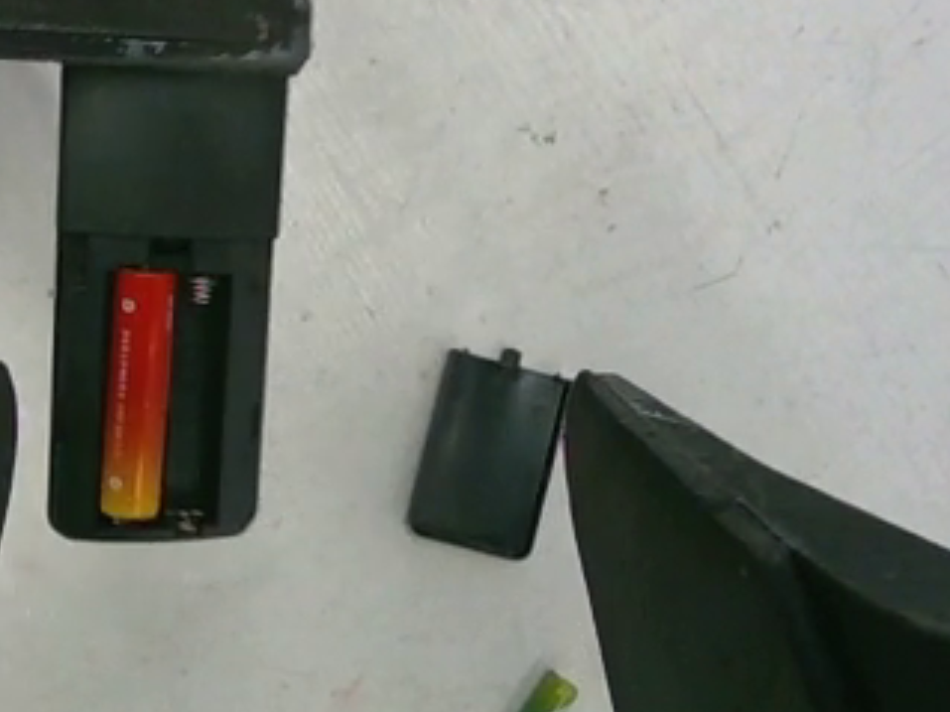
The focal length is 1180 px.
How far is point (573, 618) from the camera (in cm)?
35.5
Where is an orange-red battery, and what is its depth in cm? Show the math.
Position in the image: (147, 293)
Opposite edges: (128, 520), (146, 271)
Size in pixels = sqrt((146 - 128)^2 + (520 - 271)^2) = 250 px
Actual size: about 4.4 cm
Distance = focal length * actual size / size in pixels = 1180 * 4.4 / 250 = 20.8 cm
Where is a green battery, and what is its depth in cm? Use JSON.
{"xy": [549, 698], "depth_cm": 34.5}
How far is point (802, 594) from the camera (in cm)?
8.1
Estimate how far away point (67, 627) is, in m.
0.338
